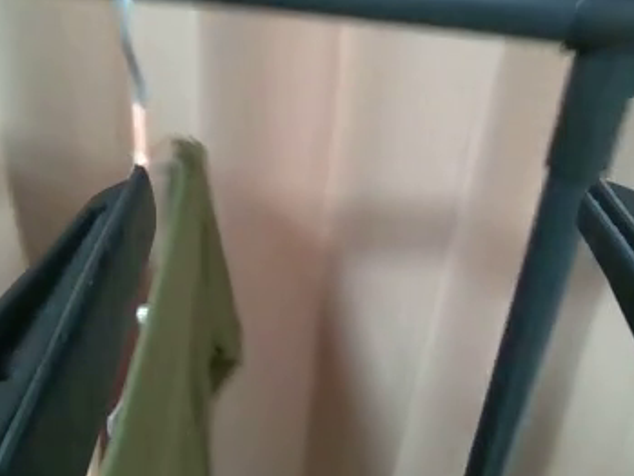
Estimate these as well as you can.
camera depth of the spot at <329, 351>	0.56 meters
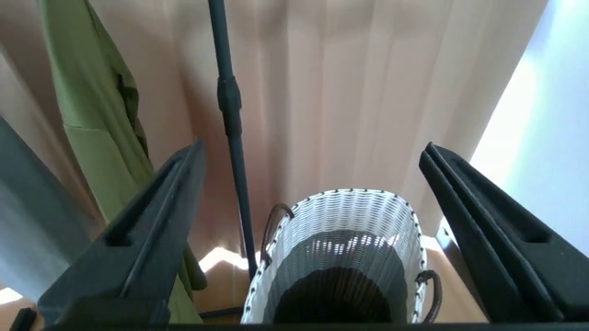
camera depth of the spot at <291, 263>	0.76 meters
